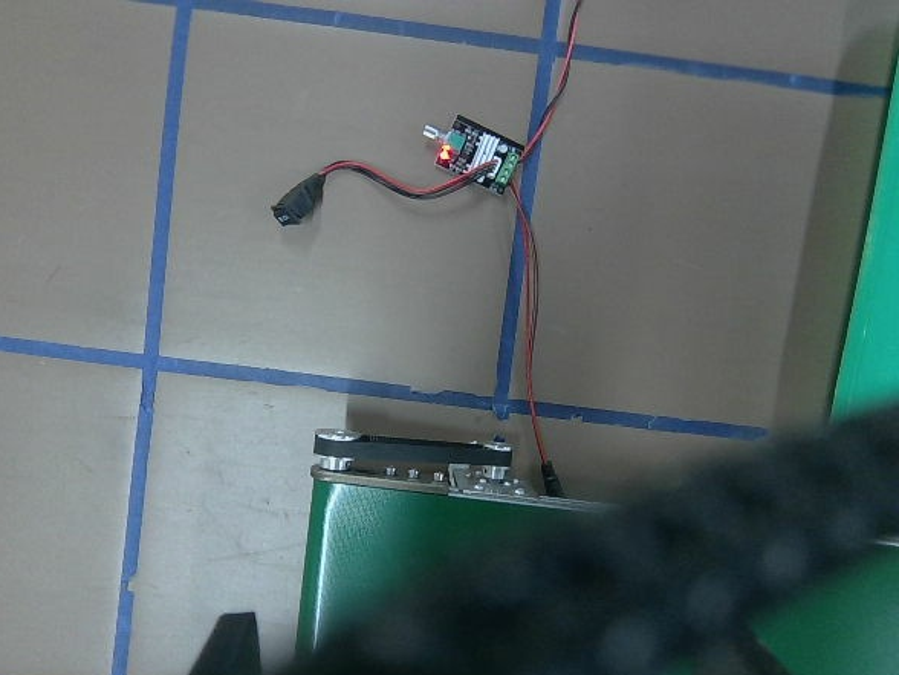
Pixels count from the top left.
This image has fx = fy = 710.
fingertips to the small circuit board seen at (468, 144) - 36.5cm.
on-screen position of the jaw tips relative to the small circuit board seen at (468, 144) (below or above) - Below.
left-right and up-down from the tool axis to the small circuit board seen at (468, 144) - Right 2.1cm; up 16.9cm.
